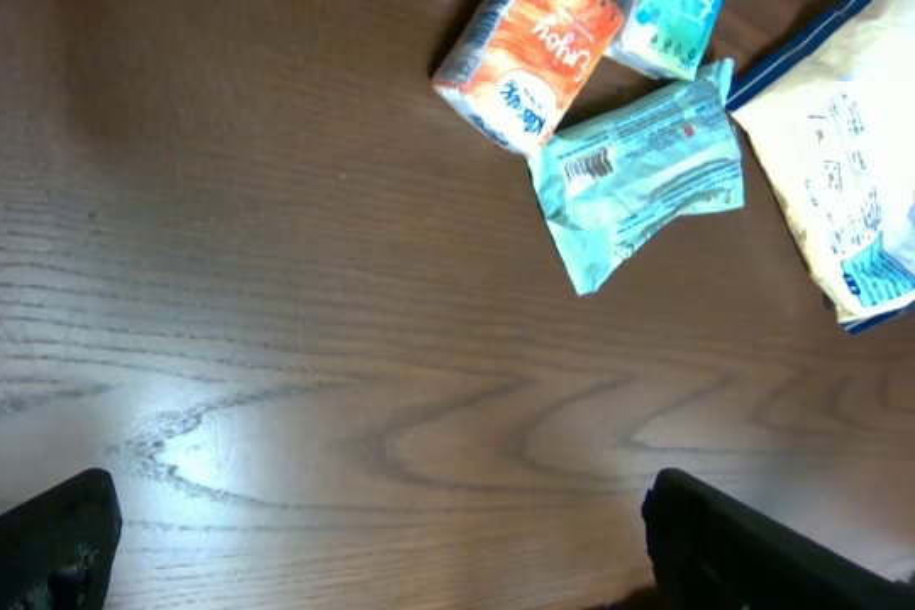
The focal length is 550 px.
### Work out how far left or right the white snack bag at pixel (826, 119) is from the claw. A rough figure will do. Write numbers in words.
twenty-six centimetres right

### Out of the teal packet at pixel (637, 168) and the orange packet at pixel (517, 66), which is closer to the end effector?
the orange packet

### If we only count the gripper's forward direction, how far is the white snack bag at pixel (826, 119) from the fingertips? A rough figure will do. Write numbers in words.
twenty-six centimetres

